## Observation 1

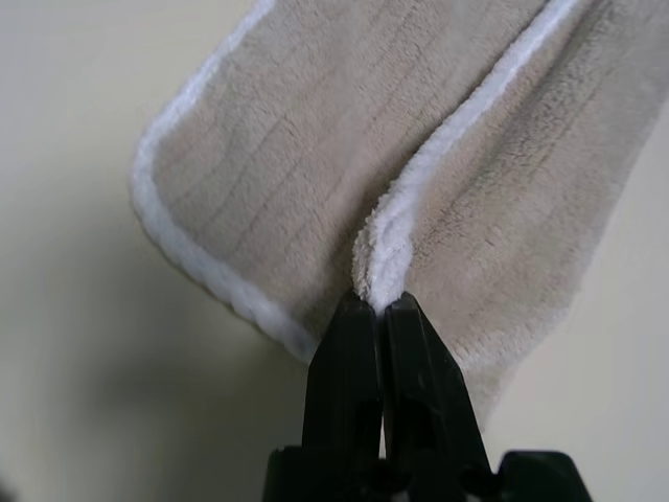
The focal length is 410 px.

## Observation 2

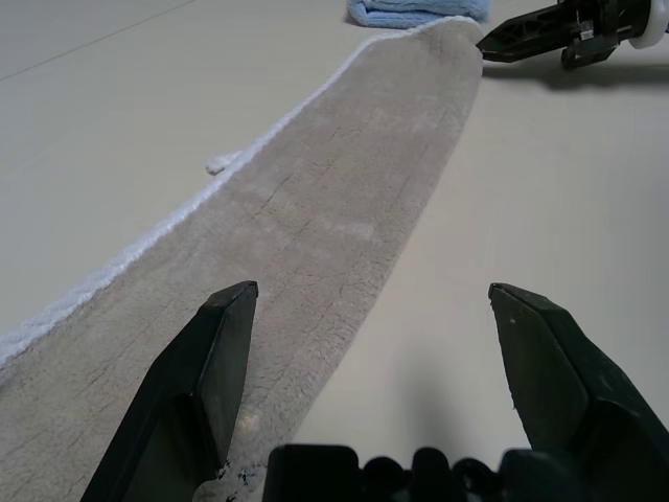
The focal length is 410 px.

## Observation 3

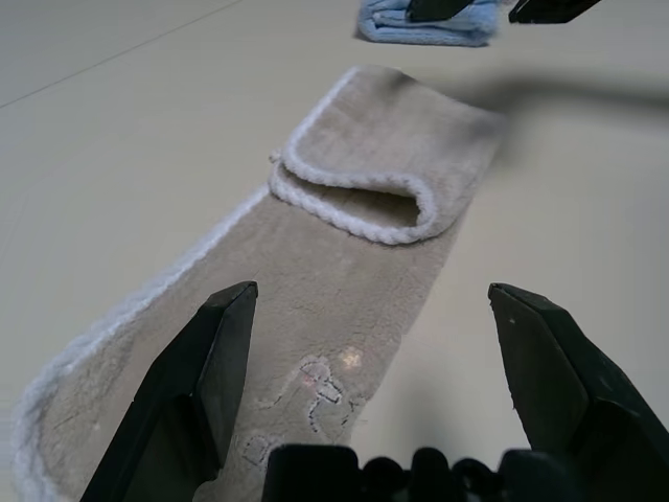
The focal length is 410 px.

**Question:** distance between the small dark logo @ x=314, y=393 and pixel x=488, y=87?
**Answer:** 0.332m

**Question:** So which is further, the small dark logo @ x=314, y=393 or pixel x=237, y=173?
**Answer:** Pixel x=237, y=173

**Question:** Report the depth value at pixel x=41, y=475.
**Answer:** 0.158m

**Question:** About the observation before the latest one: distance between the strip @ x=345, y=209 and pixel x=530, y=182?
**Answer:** 0.126m

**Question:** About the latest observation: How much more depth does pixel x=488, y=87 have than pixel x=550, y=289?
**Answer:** 0.161m

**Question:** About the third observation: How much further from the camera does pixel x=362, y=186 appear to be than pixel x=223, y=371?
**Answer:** 0.138m

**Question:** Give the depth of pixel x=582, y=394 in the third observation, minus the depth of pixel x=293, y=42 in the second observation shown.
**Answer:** -0.345m

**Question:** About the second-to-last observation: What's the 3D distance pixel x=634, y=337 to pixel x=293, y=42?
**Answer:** 0.392m

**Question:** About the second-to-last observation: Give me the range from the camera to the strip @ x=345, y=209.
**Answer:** 0.240m

